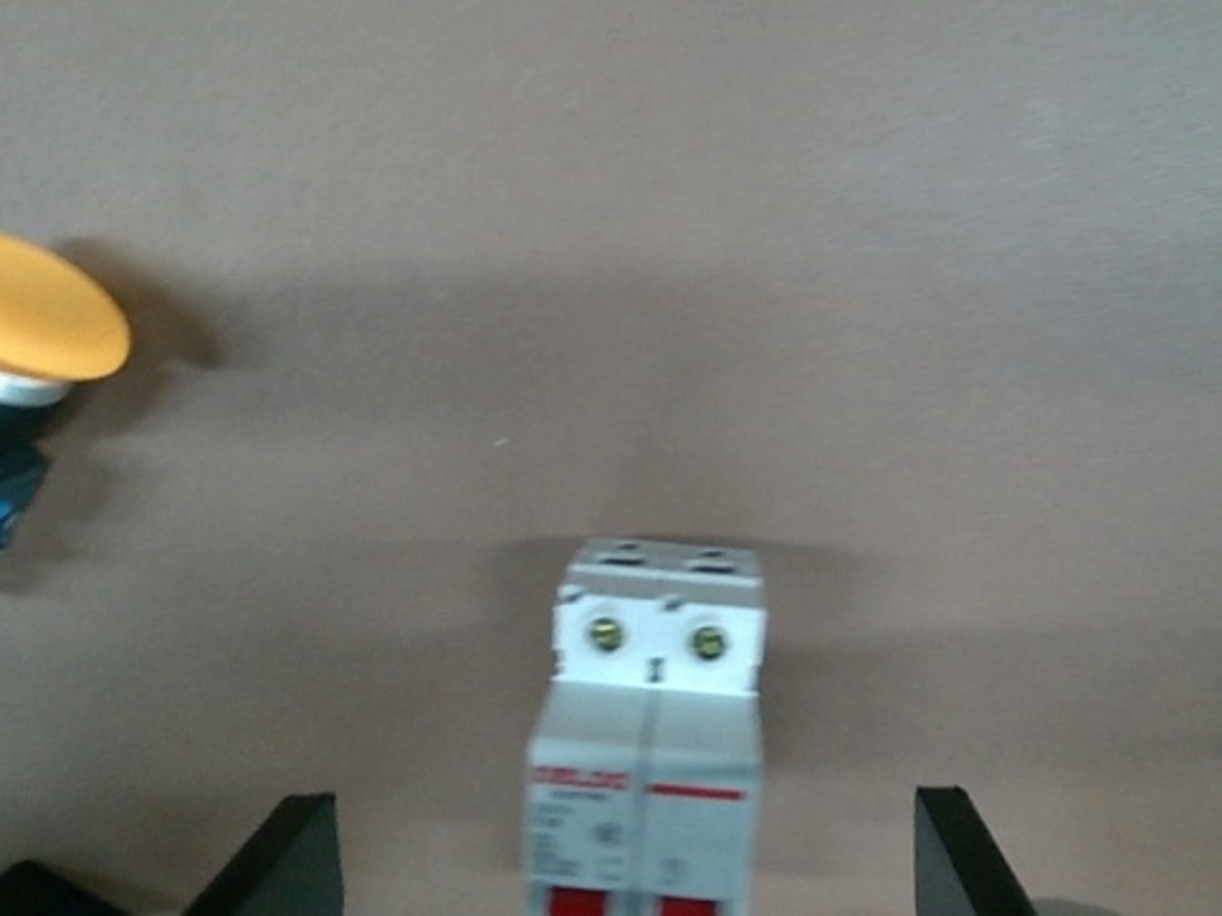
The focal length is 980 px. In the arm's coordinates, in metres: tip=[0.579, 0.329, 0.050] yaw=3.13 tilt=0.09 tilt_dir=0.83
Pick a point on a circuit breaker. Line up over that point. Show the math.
Circuit breaker: at (641, 818)
Going straight down, the gripper lands at: (627, 808)
Gap right in the picture ≈ 0.003 m
Gap up in the picture ≈ 0.005 m
Picture right, in the arm's axes = (cos(yaw), sin(yaw)) = (cos(3.13), sin(3.13)) = (-1.000, 0.012)
Picture up, in the arm's axes = (-sin(yaw), cos(yaw)) = (-0.012, -1.000)
Move = gap right · picture right + gap up · picture up = 0.003 · (-1.000, 0.012) + 0.005 · (-0.012, -1.000) = (-0.003, -0.005) m
Target = tip + move = (0.579, 0.329) + (-0.003, -0.005) = (0.576, 0.324) m
Length of the move = √((-0.003)² + (-0.005)²) = 0.006 m
Lined up to begin with (within 0.02 m)? 0.006 < 0.02, so yes
